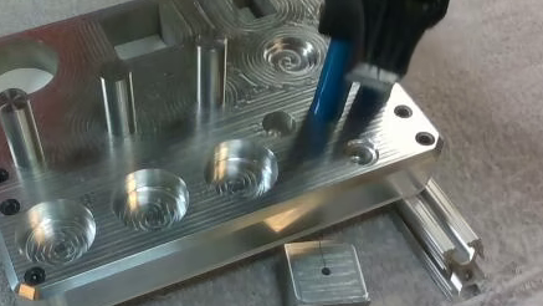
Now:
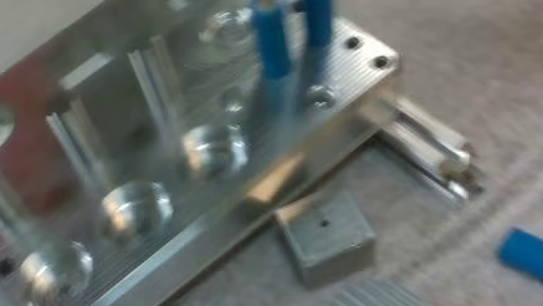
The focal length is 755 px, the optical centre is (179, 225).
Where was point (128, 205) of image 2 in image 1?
[146, 190]
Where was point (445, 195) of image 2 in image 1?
[441, 283]
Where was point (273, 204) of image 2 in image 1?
[283, 237]
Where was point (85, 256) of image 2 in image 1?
[90, 224]
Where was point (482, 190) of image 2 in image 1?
[478, 291]
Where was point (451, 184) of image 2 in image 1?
[452, 275]
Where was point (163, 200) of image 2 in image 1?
[181, 197]
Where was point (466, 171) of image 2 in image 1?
[468, 266]
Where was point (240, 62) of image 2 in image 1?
[292, 91]
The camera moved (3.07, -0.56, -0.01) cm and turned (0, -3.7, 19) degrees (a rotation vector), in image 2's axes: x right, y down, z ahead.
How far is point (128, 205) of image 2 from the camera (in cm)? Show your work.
In image 1: (146, 190)
Lens distortion: small
Corrected for the turn = (146, 190) rotated by (0, 3.7, -19) degrees = (184, 195)
Parallax in x = 184 - 128 = 56 px
Pixels from centre = 184 - 179 = 5 px
Depth = (focal length × move right - pixels from centre × move ahead) / parallax = (755 × 3.07 - 5 × (-0.01)) / 56 = (2317.85 - (-0.05)) / 56 = 2317.9 / 56 = 41.4 cm
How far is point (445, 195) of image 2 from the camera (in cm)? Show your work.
In image 1: (441, 283)
Lens distortion: small
Corrected for the turn = (441, 283) rotated by (0, 3.7, -19) degrees = (501, 186)
Parallax in x = 501 - 445 = 56 px
Pixels from centre = 501 - 179 = 322 px
Depth = (focal length × move right - pixels from centre × move ahead) / parallax = (755 × 3.07 - 322 × (-0.01)) / 56 = (2317.85 - (-3.22)) / 56 = 2321.07 / 56 = 41.4 cm
